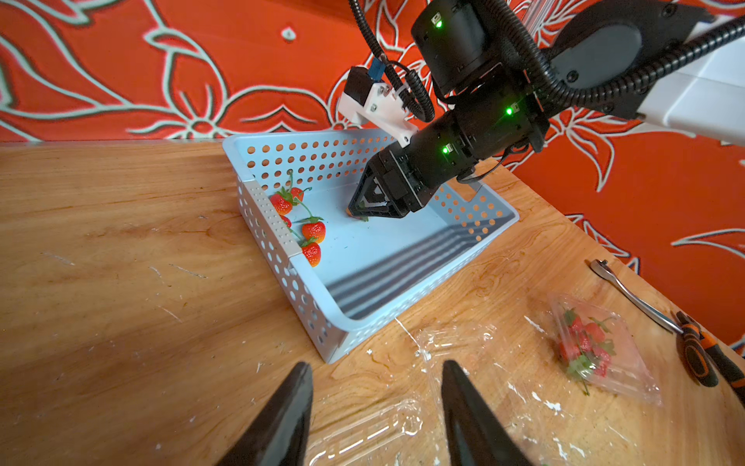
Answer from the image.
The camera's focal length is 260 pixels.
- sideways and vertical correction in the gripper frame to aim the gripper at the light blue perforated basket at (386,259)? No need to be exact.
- Move 12 millimeters to the right and 90 millimeters down.
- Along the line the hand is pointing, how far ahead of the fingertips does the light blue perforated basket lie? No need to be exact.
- Still 203 millimeters.
